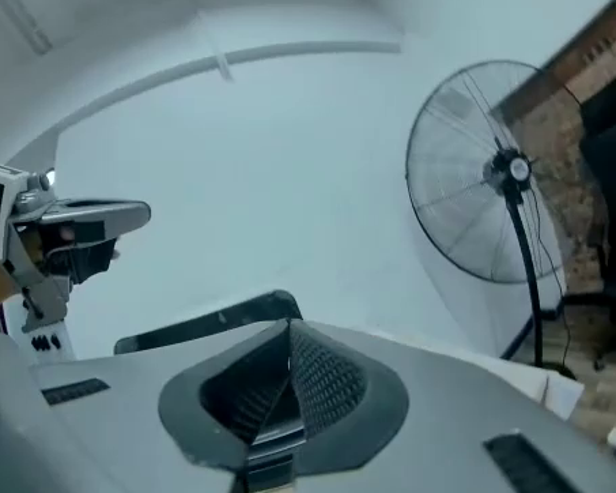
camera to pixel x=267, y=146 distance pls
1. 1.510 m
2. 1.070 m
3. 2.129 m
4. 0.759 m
4

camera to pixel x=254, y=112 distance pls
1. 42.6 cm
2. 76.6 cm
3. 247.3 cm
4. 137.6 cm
2

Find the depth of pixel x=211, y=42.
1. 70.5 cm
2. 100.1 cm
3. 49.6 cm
1

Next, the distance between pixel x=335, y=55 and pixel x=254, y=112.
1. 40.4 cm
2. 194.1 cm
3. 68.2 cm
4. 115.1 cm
3

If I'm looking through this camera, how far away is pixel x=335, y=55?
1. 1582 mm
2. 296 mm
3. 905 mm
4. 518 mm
3

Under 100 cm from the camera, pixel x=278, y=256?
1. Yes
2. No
1

